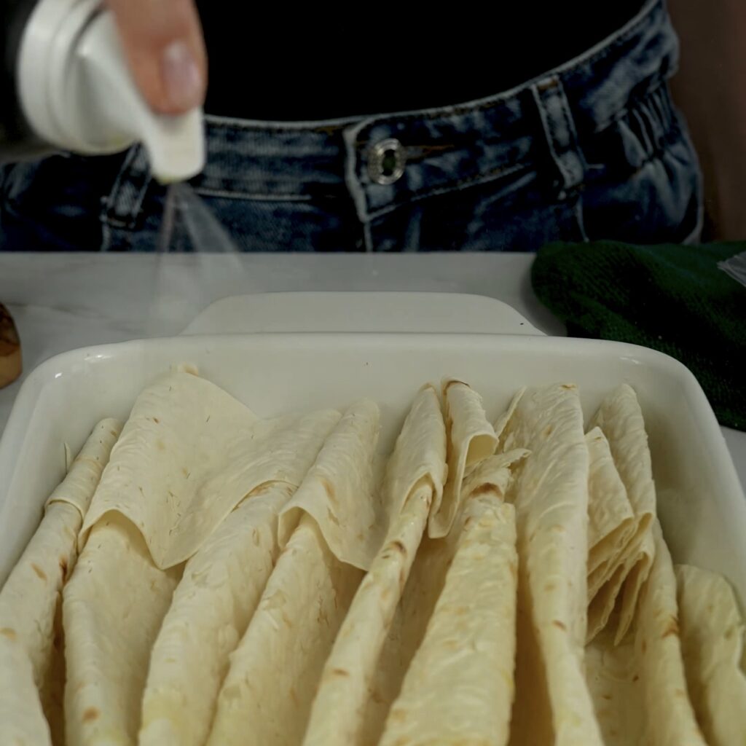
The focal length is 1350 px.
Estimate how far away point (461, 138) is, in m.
0.623
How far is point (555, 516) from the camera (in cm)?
46.0
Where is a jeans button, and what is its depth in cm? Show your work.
Pixel: (386, 161)
Edges: (380, 183), (393, 137)
Apparent span = √((393 - 380)² + (183 - 137)²) = 48 px
Actual span ≈ 2.2 cm
Depth = focal length · actual span / apparent span = 1350 · 2.2 / 48 = 61.9 cm
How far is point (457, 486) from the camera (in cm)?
48.7
